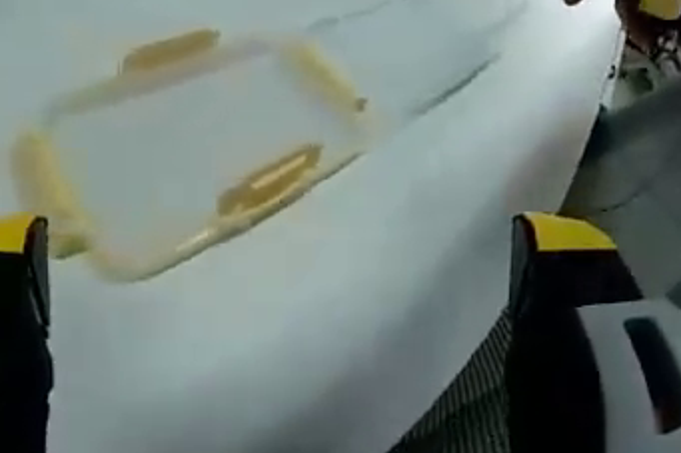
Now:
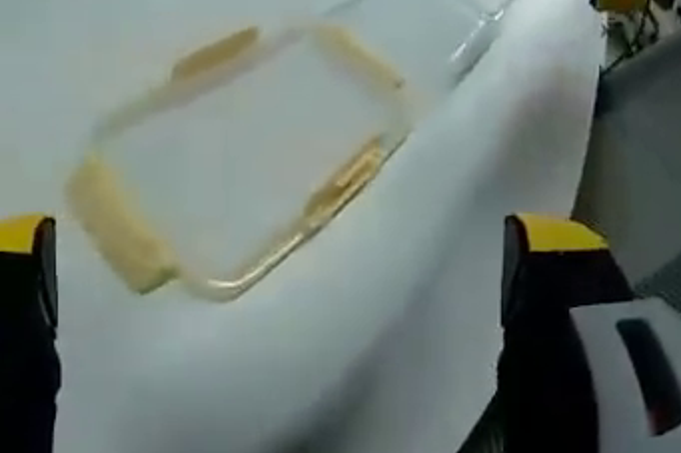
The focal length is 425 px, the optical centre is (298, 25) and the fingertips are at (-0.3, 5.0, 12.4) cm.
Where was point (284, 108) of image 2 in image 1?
[232, 112]
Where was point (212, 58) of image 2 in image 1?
[165, 55]
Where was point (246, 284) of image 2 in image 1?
[155, 269]
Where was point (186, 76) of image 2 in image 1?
[138, 69]
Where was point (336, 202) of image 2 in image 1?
[259, 205]
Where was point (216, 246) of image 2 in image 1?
[132, 229]
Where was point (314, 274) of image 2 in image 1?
[223, 272]
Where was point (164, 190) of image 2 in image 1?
[96, 170]
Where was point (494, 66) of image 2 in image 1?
[472, 98]
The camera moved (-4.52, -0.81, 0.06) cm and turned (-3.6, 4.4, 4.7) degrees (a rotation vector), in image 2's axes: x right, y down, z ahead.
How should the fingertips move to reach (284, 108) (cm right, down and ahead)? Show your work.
Match in image 1: (232, 112)
Lens distortion: small
With the camera's turn undone = (232, 112) rotated by (3.6, -4.4, -4.7) degrees = (205, 92)
Parallax in x = 205 - 284 = -79 px
Pixels from centre = 205 - 298 = -93 px
Depth = (focal length * move right - pixels from centre * move ahead) / parallax = (425 * (-4.52) - (-93) * 0.06) / (-79) = (-1921 - (-5.58)) / (-79) = -1915.42 / (-79) = 24.2 cm
Right of the camera = (x - centre x) * depth / focal length = (284 - 298) * 24.2 / 425 = -0.8 cm
Down from the camera = (y - centre y) * depth / focal length = (108 - 25) * 24.2 / 425 = 4.7 cm
Offset = (right, down, depth) - fingertips = (-0.8, 4.7, 24.2) - (-0.3, 5.0, 12.4) = (-0.5, -0.3, 11.8) cm
Between the fingers? no
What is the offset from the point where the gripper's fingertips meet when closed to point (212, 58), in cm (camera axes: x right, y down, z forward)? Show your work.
Match in image 1: (165, 55)
Lens distortion: small
With the camera's turn undone = (165, 55) rotated by (3.6, -4.4, -4.7) degrees = (131, 41)
Parallax in x = 131 - 212 = -81 px
Pixels from centre = 131 - 298 = -167 px
Depth = (focal length * move right - pixels from centre * move ahead) / parallax = (425 * (-4.52) - (-167) * 0.06) / (-81) = (-1921 - (-10.02)) / (-81) = -1910.98 / (-81) = 23.6 cm
Right of the camera = (x - centre x) * depth / focal length = (212 - 298) * 23.6 / 425 = -4.8 cm
Down from the camera = (y - centre y) * depth / focal length = (58 - 25) * 23.6 / 425 = 1.8 cm
Offset = (right, down, depth) - fingertips = (-4.8, 1.8, 23.6) - (-0.3, 5.0, 12.4) = (-4.5, -3.2, 11.2) cm
Between the fingers? no
